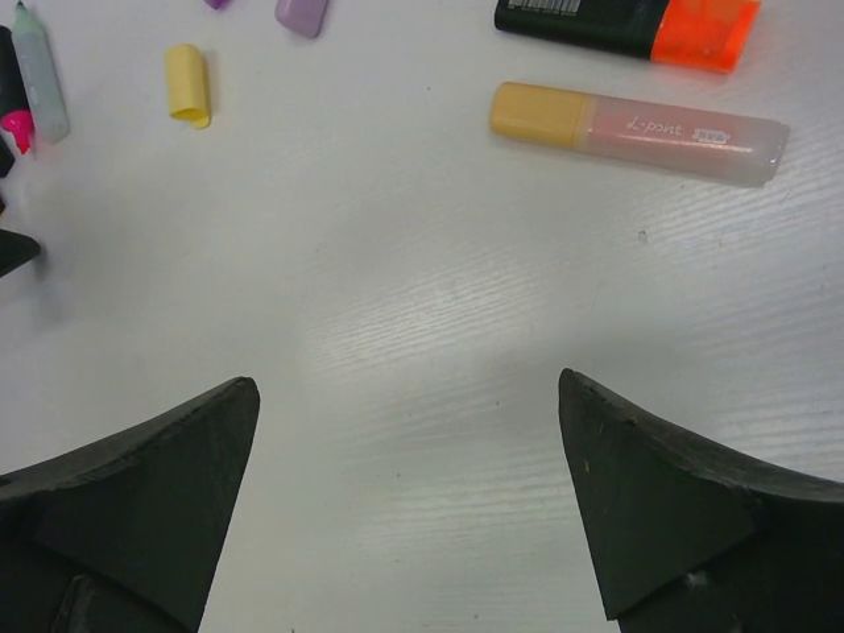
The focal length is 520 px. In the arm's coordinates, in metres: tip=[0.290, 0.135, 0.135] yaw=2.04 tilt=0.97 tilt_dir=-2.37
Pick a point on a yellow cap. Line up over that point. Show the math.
Yellow cap: pixel (529, 112)
Where the gripper would land: (507, 366)
Gap right in the picture: about 0.018 m
Gap up in the picture: about 0.111 m
Picture right, in the arm's axes = (cos(yaw), sin(yaw)) = (cos(2.04), sin(2.04)) = (-0.452, 0.892)
Picture up, in the arm's axes = (-sin(yaw), cos(yaw)) = (-0.892, -0.452)
Move = gap right * picture right + gap up * picture up = 0.018 * (-0.452, 0.892) + 0.111 * (-0.892, -0.452) = (-0.107, -0.034) m
Target = tip + move = (0.290, 0.135) + (-0.107, -0.034) = (0.183, 0.101) m
Distance to move = sqrt((-0.107)^2 + (-0.034)^2) = 0.112 m
Lined up before moving (within 0.02 m)? 0.112 >= 0.02, so no
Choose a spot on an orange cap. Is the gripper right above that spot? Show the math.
Orange cap: pixel (702, 33)
Where the gripper would land: (507, 366)
Gap right in the picture: about 0.085 m
Gap up in the picture: about 0.131 m
Picture right, in the arm's axes = (cos(yaw), sin(yaw)) = (cos(2.04), sin(2.04)) = (-0.452, 0.892)
Picture up, in the arm's axes = (-sin(yaw), cos(yaw)) = (-0.892, -0.452)
Move = gap right * picture right + gap up * picture up = 0.085 * (-0.452, 0.892) + 0.131 * (-0.892, -0.452) = (-0.155, 0.017) m
Target = tip + move = (0.290, 0.135) + (-0.155, 0.017) = (0.135, 0.152) m
Distance to move = sqrt((-0.155)^2 + 0.017^2) = 0.156 m
Lined up (within 0.02 m)? 0.156 >= 0.02, so no
